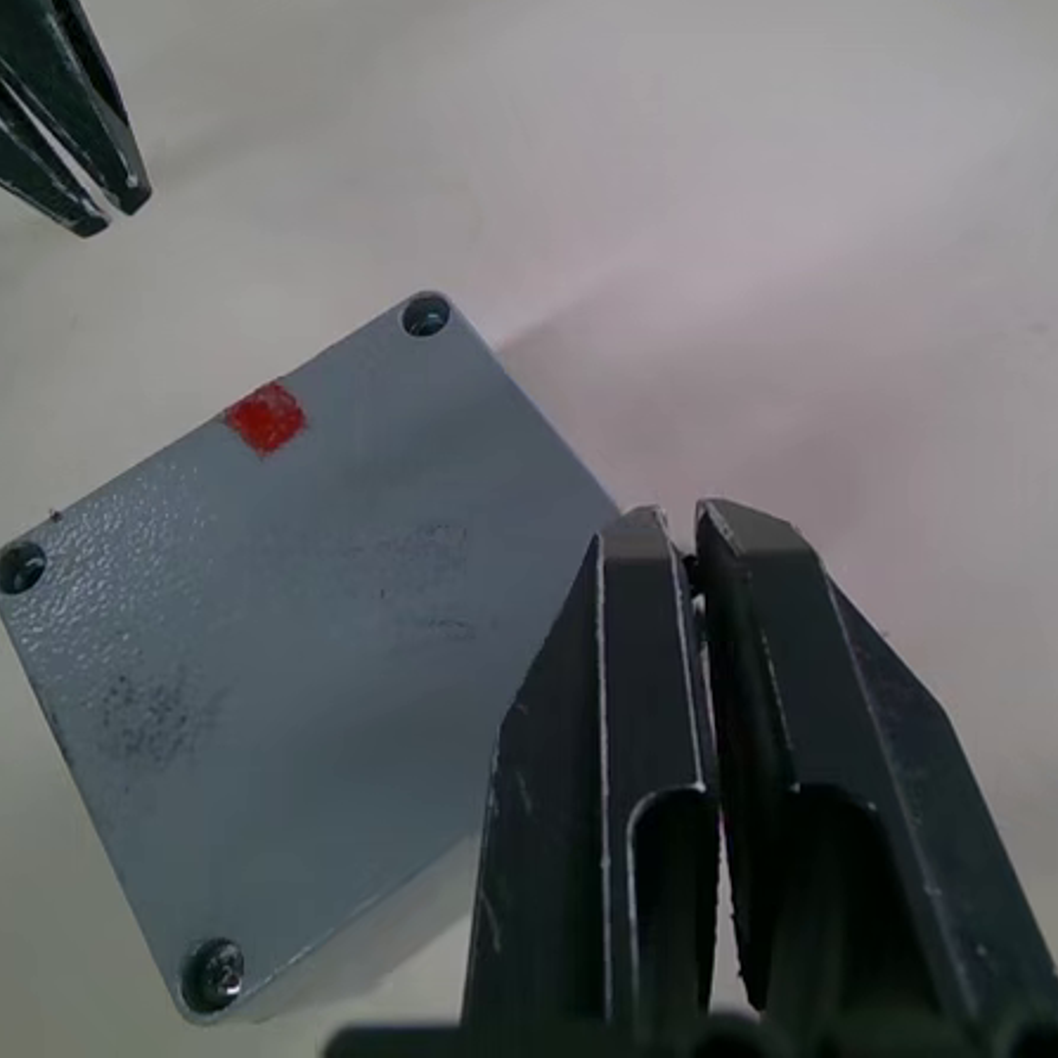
Not the length, the width: how wide is the grey box? (Unit: millimeters)
76
